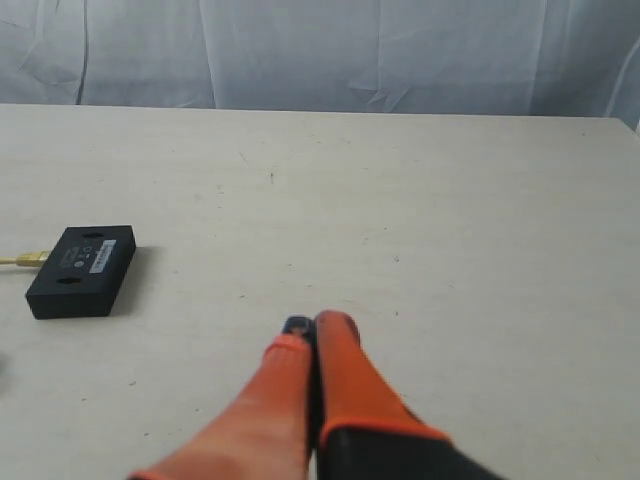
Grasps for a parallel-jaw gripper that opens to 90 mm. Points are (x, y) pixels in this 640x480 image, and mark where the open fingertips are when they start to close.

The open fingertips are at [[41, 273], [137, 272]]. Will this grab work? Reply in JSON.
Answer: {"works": true}

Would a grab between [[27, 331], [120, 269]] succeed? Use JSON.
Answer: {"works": false, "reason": "finger_hits_object"}

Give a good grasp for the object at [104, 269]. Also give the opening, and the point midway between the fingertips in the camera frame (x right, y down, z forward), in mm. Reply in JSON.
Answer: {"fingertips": [[23, 303], [127, 302]], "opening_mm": 74, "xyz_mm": [-177, 61, 362]}

